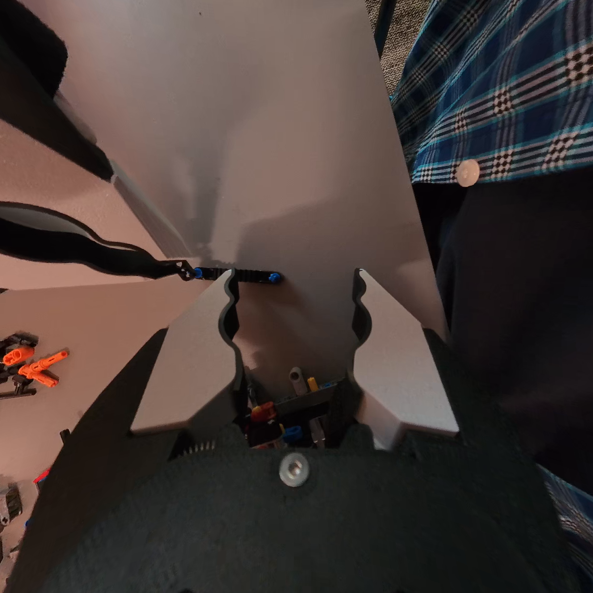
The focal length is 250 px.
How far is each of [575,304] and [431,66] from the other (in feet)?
0.509

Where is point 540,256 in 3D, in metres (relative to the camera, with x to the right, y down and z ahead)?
(0.098, -0.016, 0.100)

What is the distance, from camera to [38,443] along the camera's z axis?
182 millimetres

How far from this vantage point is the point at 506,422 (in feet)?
0.200

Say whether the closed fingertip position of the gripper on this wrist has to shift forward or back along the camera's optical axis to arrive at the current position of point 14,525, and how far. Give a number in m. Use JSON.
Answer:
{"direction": "forward", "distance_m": 0.038}

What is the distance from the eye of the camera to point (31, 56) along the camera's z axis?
70mm

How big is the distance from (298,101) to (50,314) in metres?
0.218

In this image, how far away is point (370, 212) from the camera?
149 mm

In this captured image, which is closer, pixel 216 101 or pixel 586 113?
pixel 586 113

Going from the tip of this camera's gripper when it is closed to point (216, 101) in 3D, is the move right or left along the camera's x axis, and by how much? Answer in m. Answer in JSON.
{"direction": "left", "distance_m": 0.049}

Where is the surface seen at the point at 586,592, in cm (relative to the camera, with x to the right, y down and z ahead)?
(15.4, 15.7, 13.2)

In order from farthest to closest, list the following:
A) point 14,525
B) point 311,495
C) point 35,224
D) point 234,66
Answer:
point 14,525
point 234,66
point 35,224
point 311,495

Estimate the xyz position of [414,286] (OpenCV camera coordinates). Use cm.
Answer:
(7.1, -0.6, 15.0)

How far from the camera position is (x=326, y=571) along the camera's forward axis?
0.038 meters

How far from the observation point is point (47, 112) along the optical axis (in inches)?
2.44

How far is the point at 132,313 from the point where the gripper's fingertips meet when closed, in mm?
116

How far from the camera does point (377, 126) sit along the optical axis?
5.71 inches

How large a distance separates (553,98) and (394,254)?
0.275 ft

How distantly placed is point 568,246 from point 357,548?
121 millimetres

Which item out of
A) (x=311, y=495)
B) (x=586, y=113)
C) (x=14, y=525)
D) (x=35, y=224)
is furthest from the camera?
(x=14, y=525)

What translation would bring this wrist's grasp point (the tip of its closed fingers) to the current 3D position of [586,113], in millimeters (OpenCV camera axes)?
(81, -36, -82)

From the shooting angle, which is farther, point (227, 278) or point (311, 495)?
point (227, 278)

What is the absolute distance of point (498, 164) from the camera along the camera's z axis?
3.72 inches

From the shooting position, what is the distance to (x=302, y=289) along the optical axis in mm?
157

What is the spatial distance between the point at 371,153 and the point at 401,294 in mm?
85

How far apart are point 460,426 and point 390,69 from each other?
3.652 feet
